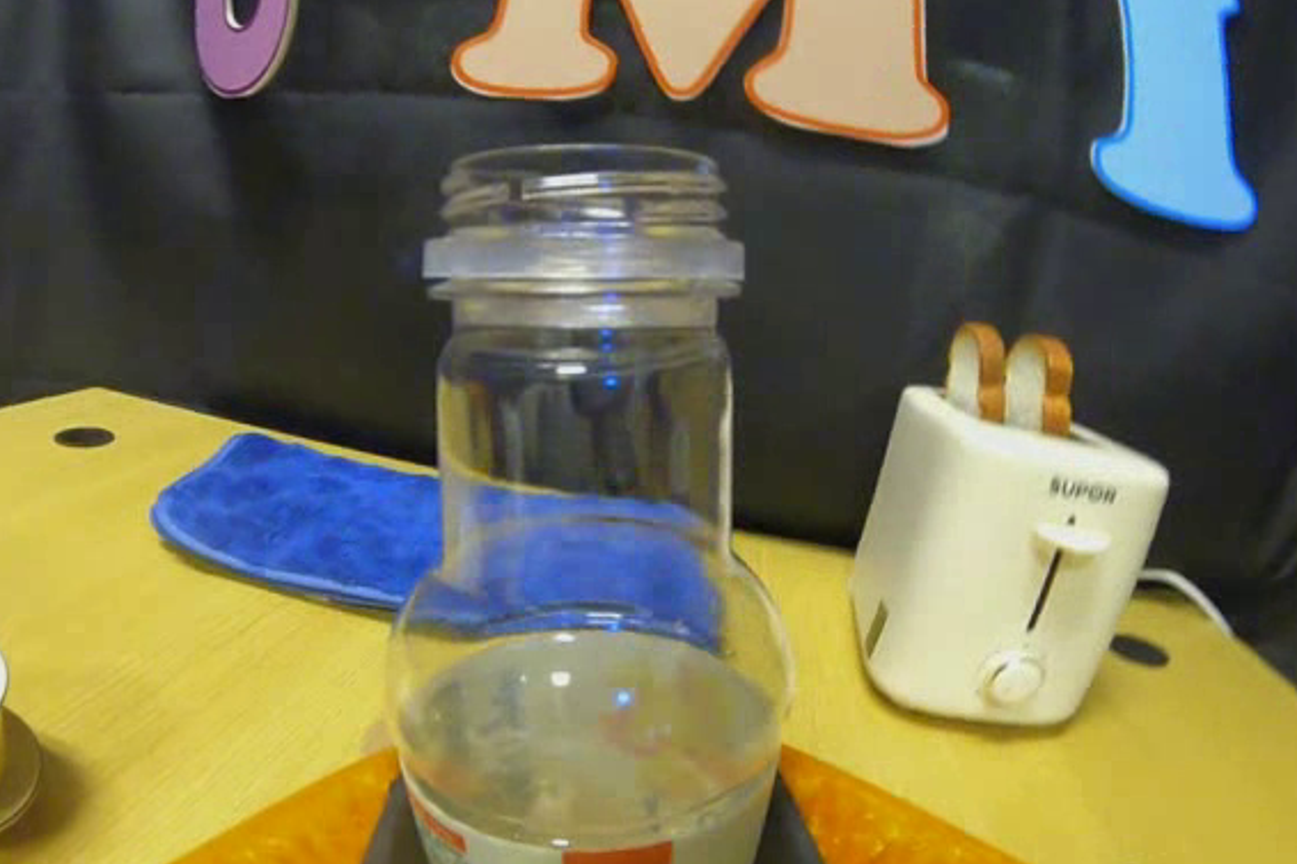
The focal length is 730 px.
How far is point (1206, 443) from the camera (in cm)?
41.6
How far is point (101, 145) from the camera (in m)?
0.579
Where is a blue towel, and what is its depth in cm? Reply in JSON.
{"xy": [296, 519], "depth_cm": 40.2}
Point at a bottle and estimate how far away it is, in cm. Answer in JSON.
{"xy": [592, 649], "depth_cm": 8.5}
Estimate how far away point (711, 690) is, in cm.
8.8
